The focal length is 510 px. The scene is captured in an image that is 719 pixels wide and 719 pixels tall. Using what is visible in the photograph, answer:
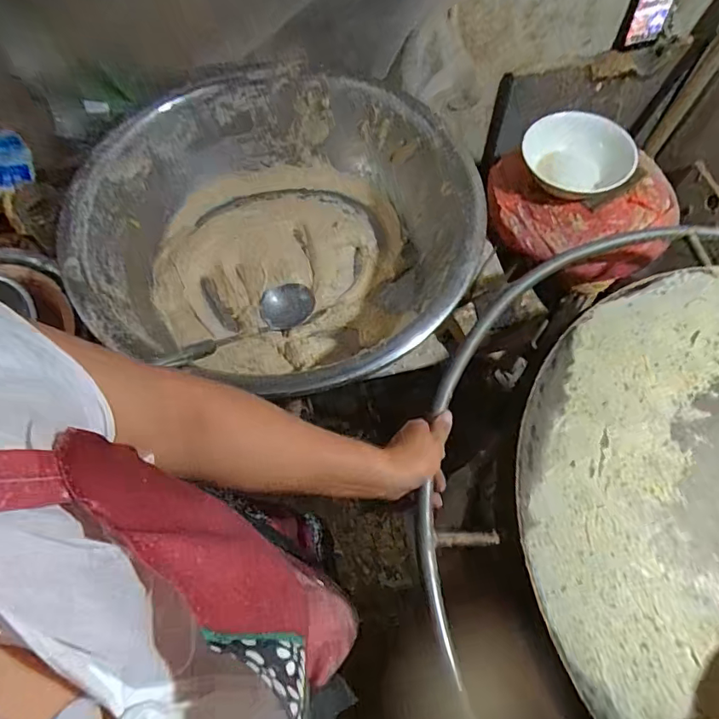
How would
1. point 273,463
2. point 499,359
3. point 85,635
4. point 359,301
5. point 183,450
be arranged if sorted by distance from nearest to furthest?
point 85,635
point 183,450
point 273,463
point 359,301
point 499,359

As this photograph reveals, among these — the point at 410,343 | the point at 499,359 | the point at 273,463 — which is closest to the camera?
the point at 273,463

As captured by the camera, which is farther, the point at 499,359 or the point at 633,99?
the point at 499,359

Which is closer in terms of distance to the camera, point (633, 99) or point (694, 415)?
point (694, 415)

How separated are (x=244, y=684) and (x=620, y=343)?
1.786 feet

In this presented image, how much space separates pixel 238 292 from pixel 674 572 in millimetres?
717

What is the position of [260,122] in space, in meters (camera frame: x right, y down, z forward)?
(-0.178, -0.424, 0.913)

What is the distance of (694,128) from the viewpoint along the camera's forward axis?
111.1 centimetres

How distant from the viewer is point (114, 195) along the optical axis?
81.5 centimetres

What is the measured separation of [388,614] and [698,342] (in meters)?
0.981

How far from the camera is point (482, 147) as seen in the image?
1.202m

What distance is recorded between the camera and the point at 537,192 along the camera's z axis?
0.882 meters

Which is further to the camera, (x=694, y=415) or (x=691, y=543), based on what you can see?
(x=694, y=415)

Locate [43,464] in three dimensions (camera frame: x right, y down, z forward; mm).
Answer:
(-128, 43, 206)

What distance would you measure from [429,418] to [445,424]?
0.023m

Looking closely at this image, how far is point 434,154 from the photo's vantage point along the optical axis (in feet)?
2.713

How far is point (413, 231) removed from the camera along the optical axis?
36.07 inches

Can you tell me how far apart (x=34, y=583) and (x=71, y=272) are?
2.020 ft

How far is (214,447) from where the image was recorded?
39.5 cm

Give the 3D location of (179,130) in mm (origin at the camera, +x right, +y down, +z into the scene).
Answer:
(-303, -385, 859)

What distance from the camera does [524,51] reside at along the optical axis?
99.5 centimetres

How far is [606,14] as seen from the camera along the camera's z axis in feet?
3.122

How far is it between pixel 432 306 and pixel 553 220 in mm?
371
